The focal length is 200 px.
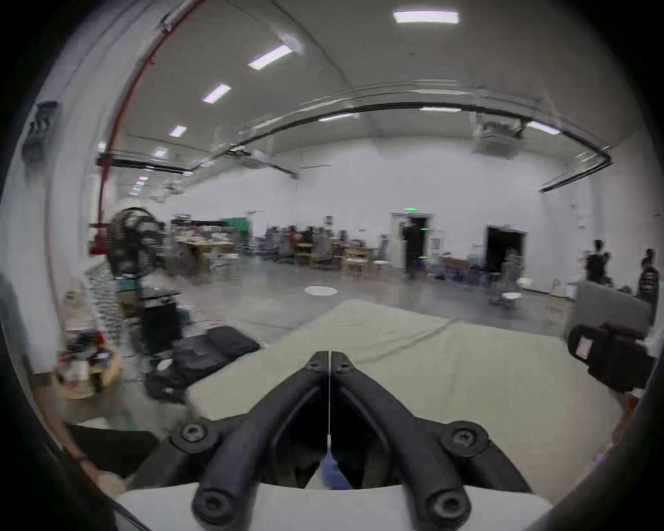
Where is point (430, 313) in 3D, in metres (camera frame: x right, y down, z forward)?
(1.597, 0.755, 2.900)

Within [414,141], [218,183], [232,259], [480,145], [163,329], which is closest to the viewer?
[163,329]

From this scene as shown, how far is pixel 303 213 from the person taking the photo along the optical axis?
8800mm

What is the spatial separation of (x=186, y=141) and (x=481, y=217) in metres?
11.88

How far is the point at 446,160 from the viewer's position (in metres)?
5.74

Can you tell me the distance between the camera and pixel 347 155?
7499mm

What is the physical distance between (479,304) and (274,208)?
910.8 centimetres

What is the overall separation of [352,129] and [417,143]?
8.393ft

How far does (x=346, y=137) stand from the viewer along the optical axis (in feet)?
23.45

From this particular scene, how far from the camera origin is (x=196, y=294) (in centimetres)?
286.7

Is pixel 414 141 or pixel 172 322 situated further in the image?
pixel 414 141

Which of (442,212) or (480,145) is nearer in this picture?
(480,145)

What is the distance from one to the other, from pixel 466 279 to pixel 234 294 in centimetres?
637.1

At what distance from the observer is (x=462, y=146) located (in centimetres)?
531.9

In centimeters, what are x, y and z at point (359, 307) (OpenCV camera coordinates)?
(21.2, 32.2, 152.1)

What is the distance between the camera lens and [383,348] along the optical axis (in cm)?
92.8

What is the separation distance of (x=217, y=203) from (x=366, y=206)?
22.989 ft

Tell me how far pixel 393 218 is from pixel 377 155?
2.66 m

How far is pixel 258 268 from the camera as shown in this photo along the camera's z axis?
5319 millimetres

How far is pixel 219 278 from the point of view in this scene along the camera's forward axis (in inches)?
156.14

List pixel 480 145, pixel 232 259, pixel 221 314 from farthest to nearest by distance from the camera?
pixel 232 259 > pixel 480 145 > pixel 221 314

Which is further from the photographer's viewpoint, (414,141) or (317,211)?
(317,211)

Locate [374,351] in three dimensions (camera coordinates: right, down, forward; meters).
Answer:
(0.206, 0.417, 0.903)
